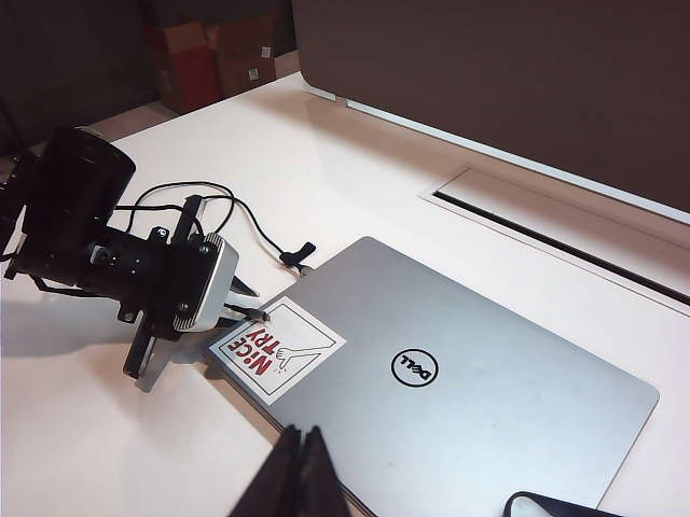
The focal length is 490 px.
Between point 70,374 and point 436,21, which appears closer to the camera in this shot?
point 70,374

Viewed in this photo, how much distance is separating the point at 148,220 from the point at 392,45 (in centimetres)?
44.5

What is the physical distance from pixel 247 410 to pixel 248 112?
65.7 centimetres

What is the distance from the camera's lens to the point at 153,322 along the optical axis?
1.361 feet

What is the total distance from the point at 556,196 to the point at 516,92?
0.149 metres

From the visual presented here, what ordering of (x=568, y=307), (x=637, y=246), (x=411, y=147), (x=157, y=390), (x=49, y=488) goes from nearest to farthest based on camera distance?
(x=49, y=488) < (x=157, y=390) < (x=568, y=307) < (x=637, y=246) < (x=411, y=147)

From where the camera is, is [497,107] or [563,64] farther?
[497,107]

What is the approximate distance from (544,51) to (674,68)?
14.3 cm

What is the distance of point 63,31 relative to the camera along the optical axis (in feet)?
8.175

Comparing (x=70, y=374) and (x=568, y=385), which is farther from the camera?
(x=70, y=374)

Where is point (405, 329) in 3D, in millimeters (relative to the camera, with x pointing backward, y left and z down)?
(-462, -52, 68)

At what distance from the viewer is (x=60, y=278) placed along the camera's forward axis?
388mm

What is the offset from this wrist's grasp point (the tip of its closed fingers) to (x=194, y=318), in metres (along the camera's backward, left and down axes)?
(-0.262, 0.105, 0.008)

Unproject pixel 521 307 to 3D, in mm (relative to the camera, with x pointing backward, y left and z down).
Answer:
(-504, -175, 52)

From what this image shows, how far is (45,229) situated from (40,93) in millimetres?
2709

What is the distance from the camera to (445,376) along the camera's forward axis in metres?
0.419

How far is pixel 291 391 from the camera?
414 mm

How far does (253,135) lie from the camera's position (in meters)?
0.850

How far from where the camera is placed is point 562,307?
1.645 feet

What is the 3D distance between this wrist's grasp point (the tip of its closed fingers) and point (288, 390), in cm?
33.1

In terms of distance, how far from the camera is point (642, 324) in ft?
1.569

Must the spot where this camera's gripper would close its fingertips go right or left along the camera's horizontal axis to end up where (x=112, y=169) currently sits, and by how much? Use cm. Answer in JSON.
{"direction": "left", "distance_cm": 16.8}

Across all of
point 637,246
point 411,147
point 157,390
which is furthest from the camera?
point 411,147

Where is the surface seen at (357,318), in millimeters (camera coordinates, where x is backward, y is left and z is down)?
(-474, -6, 60)

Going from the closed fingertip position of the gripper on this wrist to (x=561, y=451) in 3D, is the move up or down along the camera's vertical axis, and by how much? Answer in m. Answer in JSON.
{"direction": "down", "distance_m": 0.107}

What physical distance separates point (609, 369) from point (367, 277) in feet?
0.781

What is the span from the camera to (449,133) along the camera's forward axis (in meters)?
0.774
